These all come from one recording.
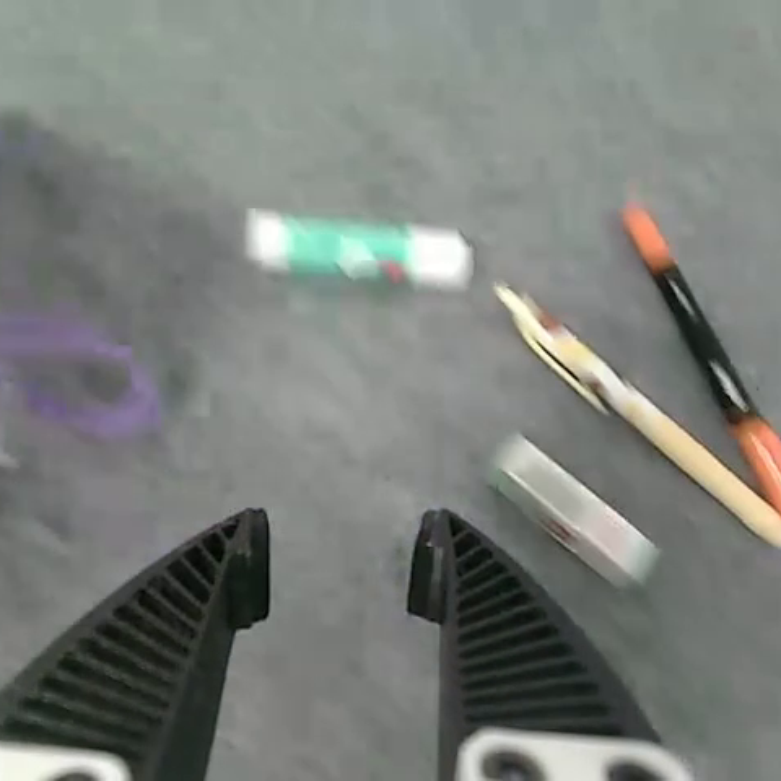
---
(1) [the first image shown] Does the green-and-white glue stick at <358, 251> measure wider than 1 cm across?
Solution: Yes.
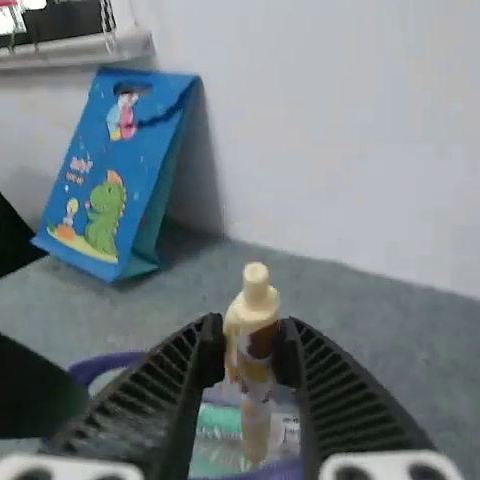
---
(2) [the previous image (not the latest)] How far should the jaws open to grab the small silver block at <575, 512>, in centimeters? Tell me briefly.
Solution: Close to 2.3 cm.
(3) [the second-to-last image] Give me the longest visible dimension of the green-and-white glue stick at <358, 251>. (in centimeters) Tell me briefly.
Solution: 9.0 cm, roughly.
